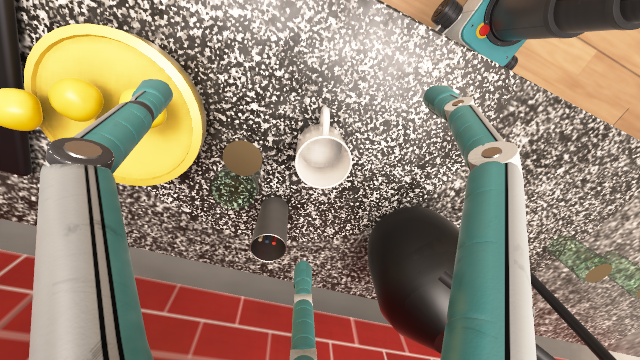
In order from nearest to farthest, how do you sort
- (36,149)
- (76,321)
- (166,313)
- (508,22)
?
(76,321), (36,149), (166,313), (508,22)

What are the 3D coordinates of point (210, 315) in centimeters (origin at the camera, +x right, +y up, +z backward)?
(-24.2, -29.9, -55.2)

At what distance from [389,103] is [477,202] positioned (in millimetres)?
401

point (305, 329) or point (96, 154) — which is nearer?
point (96, 154)

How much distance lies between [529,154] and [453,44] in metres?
0.29

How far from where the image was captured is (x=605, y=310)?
783mm

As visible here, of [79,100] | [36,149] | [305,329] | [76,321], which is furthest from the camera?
[36,149]

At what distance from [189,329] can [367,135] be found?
1.737 feet

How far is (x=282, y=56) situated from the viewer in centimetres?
39.1

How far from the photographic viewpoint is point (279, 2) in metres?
0.36

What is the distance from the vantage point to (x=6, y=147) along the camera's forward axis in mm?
403

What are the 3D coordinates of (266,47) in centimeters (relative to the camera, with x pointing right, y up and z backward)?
(-8.2, 20.4, -38.4)

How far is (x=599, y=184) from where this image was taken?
553mm

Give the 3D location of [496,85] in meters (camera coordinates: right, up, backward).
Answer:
(0.308, 0.165, -0.436)

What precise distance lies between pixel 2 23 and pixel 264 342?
26.50 inches

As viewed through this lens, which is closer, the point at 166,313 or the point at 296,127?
the point at 296,127

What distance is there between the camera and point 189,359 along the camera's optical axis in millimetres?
470

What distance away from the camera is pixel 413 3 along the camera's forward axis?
1141 mm

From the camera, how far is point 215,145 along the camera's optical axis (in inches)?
17.68

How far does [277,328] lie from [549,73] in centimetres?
177.2

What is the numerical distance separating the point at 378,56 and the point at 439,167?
24.9 centimetres

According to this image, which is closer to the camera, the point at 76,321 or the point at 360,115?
the point at 76,321

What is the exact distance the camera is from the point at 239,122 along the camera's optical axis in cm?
43.3
